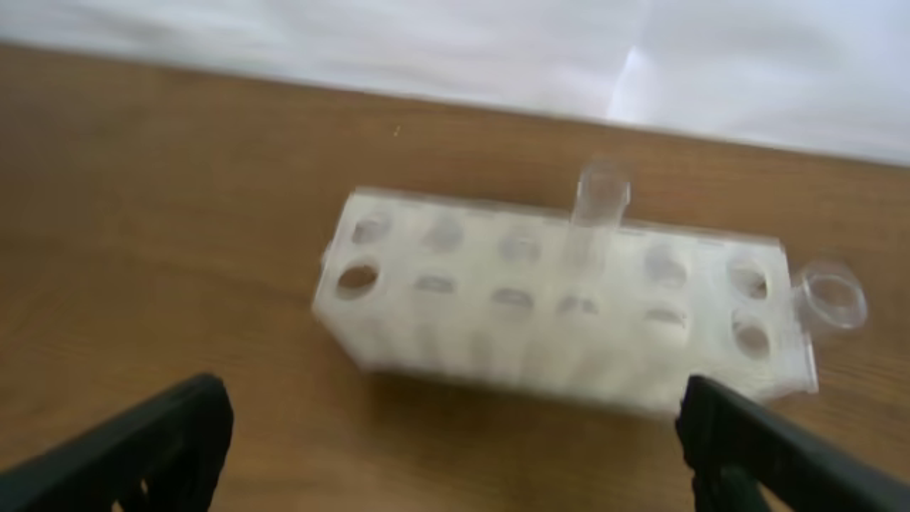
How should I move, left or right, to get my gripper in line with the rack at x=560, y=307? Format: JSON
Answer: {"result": "right"}
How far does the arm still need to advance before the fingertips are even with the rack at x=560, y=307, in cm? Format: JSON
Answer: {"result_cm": 7}
